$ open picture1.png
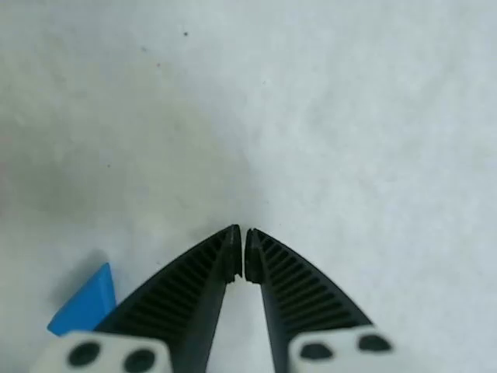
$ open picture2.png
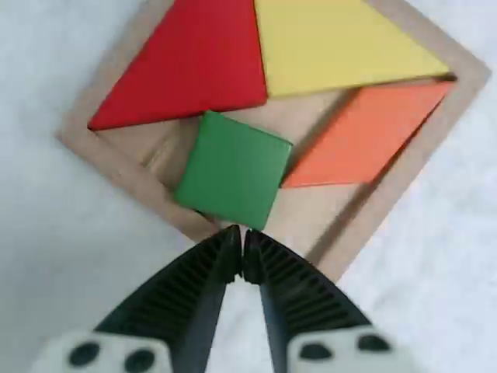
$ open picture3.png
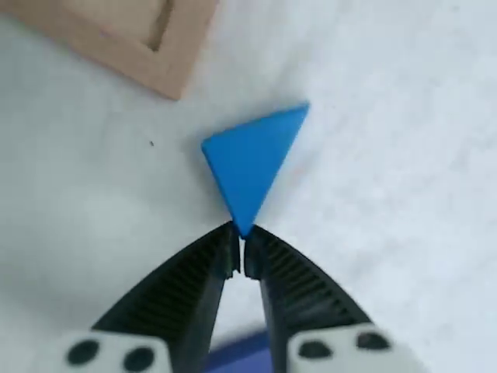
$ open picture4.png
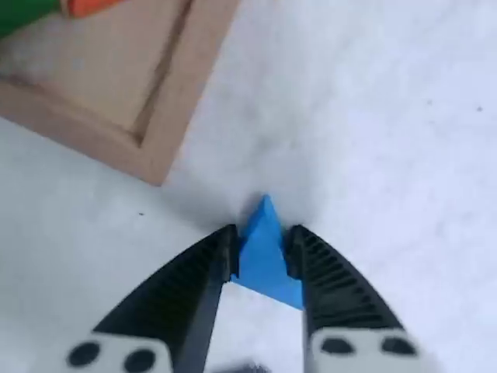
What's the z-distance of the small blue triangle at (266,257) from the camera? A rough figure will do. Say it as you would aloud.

Five inches

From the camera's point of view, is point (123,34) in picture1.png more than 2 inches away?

Yes

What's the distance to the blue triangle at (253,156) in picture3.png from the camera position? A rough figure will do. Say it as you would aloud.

Four inches

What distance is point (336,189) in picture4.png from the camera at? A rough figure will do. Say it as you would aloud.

Four inches

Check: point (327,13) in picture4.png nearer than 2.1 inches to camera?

No

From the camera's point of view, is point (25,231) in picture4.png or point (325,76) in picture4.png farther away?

Point (25,231) in picture4.png

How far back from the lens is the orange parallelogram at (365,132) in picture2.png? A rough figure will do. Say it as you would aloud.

Five inches

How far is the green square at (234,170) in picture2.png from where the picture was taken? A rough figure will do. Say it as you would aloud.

Five inches

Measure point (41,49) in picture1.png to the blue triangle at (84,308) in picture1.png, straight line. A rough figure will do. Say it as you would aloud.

Three inches

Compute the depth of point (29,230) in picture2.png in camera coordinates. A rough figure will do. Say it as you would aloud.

Six inches

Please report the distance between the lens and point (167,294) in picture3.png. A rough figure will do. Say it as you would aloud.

Four inches

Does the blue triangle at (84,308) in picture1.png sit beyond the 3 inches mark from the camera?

Yes

